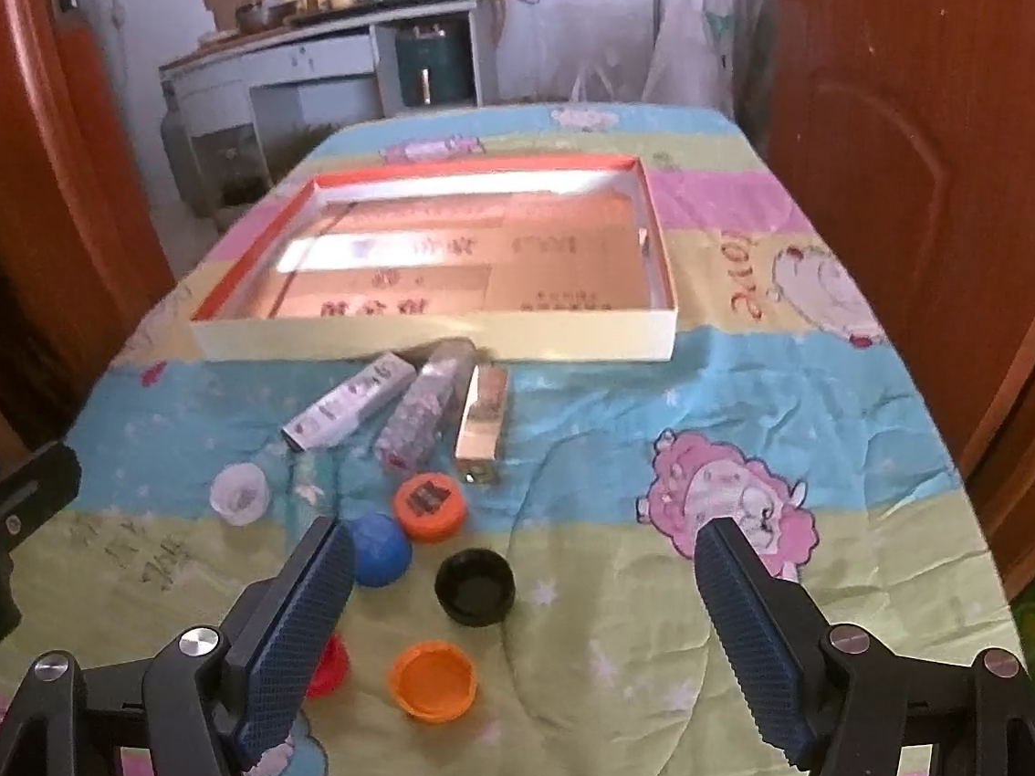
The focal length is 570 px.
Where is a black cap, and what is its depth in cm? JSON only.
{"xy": [476, 587], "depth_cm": 21.1}
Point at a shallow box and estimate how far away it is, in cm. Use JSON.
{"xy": [440, 327], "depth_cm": 30.1}
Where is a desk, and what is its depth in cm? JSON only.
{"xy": [860, 391], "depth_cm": 27.7}
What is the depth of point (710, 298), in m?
0.347
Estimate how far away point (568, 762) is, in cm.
15.8
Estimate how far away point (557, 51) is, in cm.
190.6
